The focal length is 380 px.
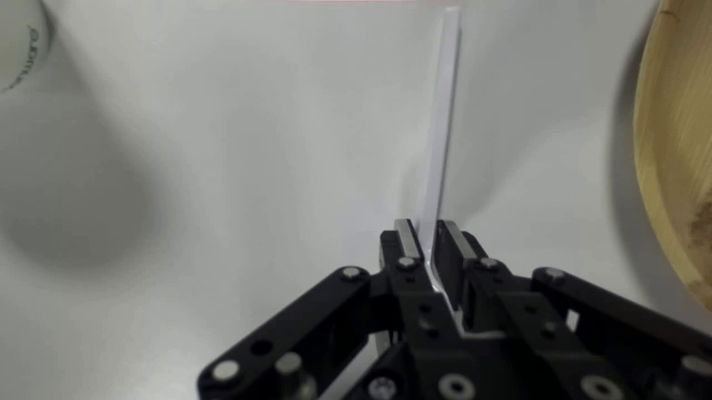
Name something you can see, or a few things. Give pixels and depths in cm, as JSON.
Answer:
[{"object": "white plastic spoon", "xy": [443, 111], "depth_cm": 15.9}]

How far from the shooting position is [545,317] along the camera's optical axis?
91 millimetres

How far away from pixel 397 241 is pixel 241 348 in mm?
74

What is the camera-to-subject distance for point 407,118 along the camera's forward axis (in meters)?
0.159

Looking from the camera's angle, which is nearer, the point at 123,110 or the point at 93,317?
the point at 123,110

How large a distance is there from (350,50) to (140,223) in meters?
0.118

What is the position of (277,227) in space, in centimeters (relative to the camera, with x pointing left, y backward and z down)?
(3.3, -17.2, 1.3)

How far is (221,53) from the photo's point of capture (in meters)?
0.149

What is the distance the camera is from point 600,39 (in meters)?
0.152

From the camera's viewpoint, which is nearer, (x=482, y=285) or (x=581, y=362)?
(x=581, y=362)

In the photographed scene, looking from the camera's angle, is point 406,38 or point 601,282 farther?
point 601,282

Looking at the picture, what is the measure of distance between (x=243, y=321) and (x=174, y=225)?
57mm

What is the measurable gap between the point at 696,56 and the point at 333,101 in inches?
5.71

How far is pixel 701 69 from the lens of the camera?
6.01 inches

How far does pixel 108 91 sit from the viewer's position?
6.00 inches

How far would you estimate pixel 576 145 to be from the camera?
165 mm

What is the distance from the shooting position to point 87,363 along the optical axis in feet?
0.625

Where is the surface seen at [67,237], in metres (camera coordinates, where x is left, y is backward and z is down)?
(0.127, -0.170, 0.017)
